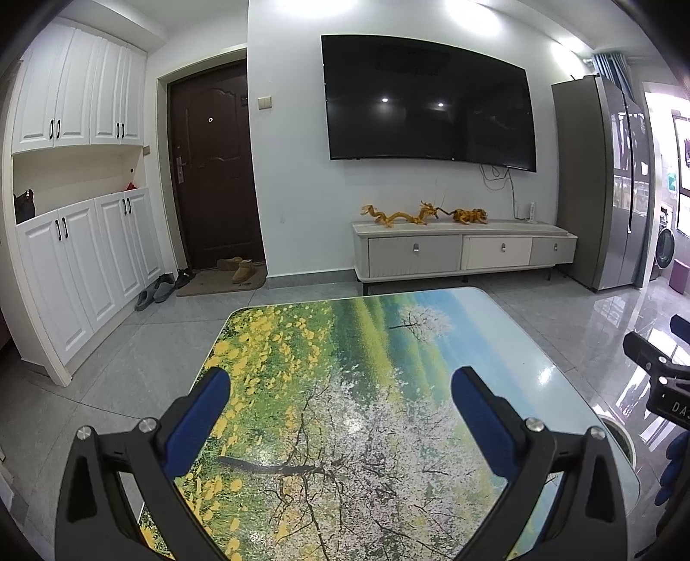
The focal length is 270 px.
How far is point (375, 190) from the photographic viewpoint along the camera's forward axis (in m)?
1.567

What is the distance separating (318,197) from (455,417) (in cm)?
151.9

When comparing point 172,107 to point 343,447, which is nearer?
point 343,447

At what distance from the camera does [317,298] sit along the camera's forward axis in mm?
1629

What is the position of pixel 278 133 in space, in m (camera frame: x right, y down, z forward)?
(-0.385, -0.968, 1.397)

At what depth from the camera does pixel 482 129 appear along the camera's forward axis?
1.349 meters

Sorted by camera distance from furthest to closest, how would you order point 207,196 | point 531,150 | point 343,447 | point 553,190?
point 207,196
point 553,190
point 531,150
point 343,447

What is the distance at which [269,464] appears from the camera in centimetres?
23.8

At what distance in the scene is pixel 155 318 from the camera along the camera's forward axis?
1.518m

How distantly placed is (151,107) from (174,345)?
82.50 inches

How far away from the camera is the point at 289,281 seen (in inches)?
71.22

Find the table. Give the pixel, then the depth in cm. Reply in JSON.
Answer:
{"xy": [345, 345], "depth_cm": 43.5}

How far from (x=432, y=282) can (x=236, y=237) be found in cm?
171.5

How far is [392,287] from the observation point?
5.442 feet

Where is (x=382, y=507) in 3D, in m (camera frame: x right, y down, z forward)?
(0.040, 0.206, 0.187)

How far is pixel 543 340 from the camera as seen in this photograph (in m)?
1.027

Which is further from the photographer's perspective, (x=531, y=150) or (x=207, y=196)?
(x=207, y=196)

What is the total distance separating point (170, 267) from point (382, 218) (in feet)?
6.349
